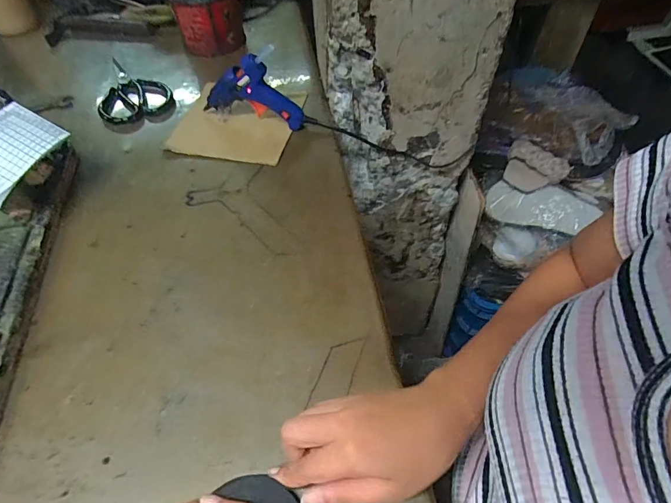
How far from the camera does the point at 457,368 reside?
1.046ft

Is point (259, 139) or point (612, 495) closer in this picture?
point (612, 495)

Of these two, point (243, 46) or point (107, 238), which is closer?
point (107, 238)

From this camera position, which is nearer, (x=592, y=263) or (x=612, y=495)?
(x=612, y=495)

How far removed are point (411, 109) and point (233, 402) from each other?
40.4cm

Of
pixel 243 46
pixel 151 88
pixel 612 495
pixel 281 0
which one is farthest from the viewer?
pixel 281 0

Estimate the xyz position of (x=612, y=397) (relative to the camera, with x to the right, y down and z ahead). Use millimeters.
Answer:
(122, 64, 179)

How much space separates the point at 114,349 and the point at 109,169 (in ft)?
0.865

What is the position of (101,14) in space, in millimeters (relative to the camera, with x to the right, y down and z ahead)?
(-465, -472, 822)

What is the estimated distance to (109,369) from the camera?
14.55 inches

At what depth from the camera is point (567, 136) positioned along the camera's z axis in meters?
0.703

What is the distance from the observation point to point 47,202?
478 mm

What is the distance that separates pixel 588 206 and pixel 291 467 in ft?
2.285

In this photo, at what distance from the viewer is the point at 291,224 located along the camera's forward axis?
1.516ft

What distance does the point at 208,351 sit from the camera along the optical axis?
0.380 metres

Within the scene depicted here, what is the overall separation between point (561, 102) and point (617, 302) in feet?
2.319

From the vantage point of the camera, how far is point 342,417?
28.5 centimetres

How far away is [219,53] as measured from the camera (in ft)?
2.336

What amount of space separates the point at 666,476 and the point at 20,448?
0.420 m

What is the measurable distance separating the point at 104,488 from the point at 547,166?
0.739 m

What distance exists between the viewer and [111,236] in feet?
1.527

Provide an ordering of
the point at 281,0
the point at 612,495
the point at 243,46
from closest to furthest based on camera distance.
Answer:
the point at 612,495 < the point at 243,46 < the point at 281,0

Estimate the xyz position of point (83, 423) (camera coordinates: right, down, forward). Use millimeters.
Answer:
(-204, 139, 344)
